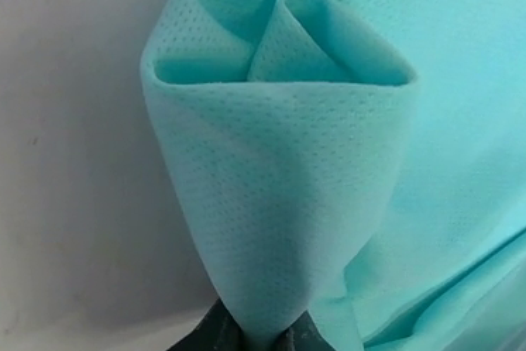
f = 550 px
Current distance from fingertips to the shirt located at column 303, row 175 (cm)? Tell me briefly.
Distance is 5.6 cm.
